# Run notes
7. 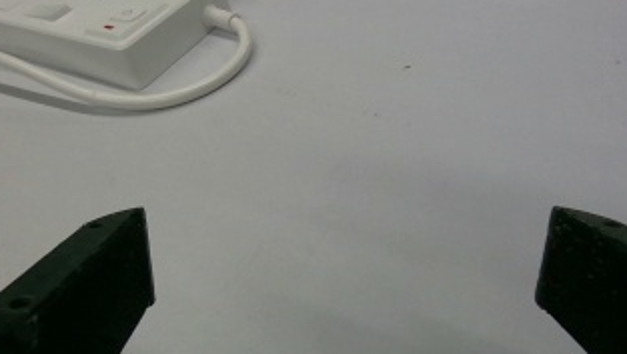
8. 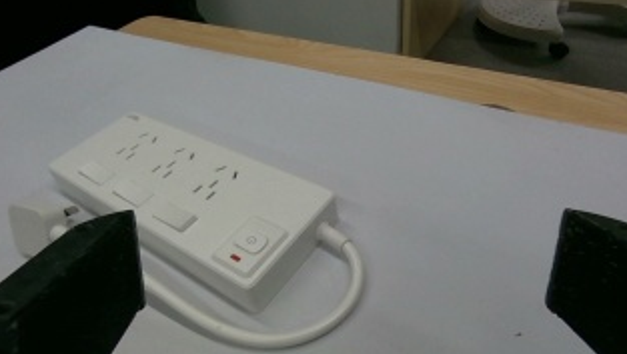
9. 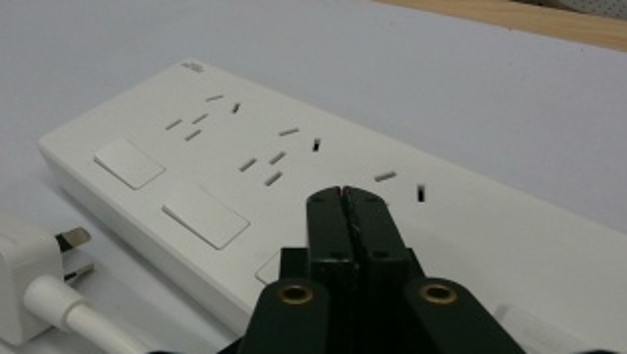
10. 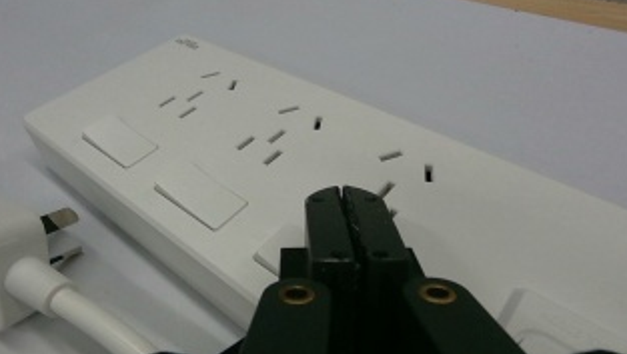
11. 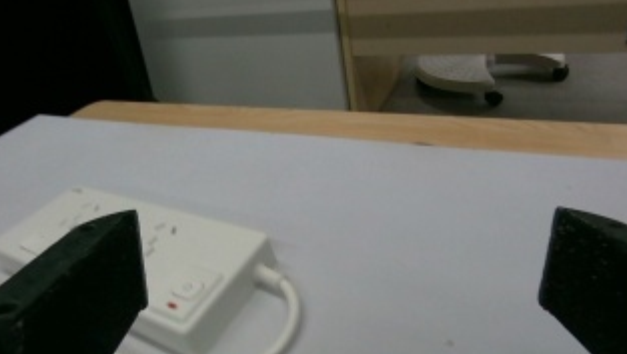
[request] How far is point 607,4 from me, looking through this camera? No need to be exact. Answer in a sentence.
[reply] The distance between the lens and point 607,4 is 116 cm.
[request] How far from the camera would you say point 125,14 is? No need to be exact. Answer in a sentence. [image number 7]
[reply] The camera sees point 125,14 at a depth of 23 cm.
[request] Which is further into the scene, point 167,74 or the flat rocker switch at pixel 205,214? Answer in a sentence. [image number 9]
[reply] Out of point 167,74 and the flat rocker switch at pixel 205,214, the one further from the camera is point 167,74.
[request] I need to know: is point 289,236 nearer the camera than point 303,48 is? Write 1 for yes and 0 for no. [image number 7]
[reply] 1
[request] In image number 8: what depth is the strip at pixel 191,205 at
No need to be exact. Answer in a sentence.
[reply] The camera is separated from the strip at pixel 191,205 by 28 cm.
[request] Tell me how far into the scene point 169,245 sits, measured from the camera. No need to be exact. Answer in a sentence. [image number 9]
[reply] Point 169,245 sits 13 cm from the camera.
